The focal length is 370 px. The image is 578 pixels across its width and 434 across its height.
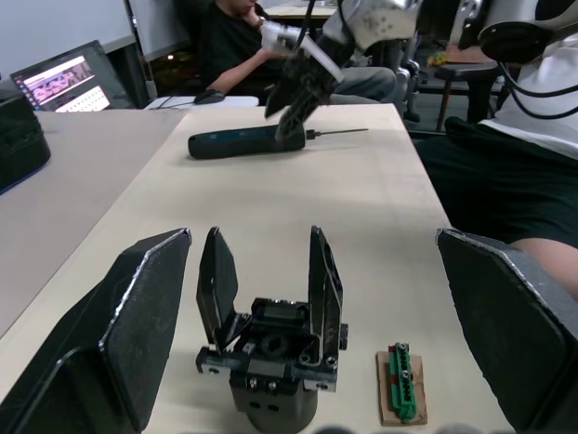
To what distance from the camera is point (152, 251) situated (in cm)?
7.8

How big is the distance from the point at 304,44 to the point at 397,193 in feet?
0.675

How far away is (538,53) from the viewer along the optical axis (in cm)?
33.5

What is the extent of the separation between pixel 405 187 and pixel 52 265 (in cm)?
40.1

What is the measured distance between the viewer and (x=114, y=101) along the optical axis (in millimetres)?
1058

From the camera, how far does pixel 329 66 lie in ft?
1.385

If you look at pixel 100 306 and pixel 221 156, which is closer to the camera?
pixel 100 306

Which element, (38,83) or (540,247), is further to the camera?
(38,83)

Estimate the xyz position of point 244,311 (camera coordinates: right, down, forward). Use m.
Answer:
(-0.036, 0.076, 0.291)

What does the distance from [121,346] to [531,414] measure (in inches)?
2.98

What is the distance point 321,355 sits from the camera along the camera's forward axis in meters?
0.186

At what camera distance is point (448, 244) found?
97 mm

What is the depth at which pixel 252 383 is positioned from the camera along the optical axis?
18.3 centimetres

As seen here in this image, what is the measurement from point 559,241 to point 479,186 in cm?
24.0

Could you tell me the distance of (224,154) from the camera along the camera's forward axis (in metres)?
0.520

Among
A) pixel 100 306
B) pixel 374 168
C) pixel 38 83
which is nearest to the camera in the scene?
pixel 100 306

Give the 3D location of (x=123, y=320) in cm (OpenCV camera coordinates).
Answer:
(-3.0, 1.8, 6.3)

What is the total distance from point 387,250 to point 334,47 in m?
0.242

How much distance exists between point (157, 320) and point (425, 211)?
14.43 inches

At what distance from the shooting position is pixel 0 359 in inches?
10.94

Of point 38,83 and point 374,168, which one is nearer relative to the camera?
point 374,168

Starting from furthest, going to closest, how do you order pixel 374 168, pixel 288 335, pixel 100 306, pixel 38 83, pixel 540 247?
pixel 38 83, pixel 540 247, pixel 374 168, pixel 288 335, pixel 100 306

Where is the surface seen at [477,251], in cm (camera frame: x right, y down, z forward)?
(4.3, 0.8, 8.3)
